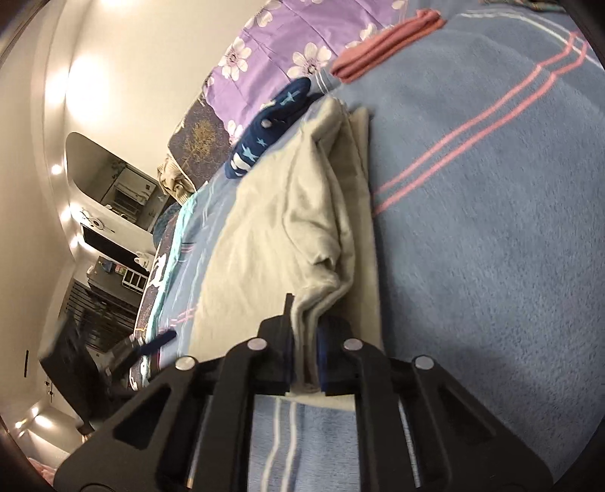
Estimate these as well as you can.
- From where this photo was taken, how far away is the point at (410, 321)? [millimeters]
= 99
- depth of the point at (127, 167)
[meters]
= 3.340
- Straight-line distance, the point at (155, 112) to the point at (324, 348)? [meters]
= 1.916
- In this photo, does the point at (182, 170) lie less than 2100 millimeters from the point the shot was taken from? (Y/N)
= Y.
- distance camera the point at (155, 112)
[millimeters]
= 1285
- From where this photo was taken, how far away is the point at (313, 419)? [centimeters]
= 10.2
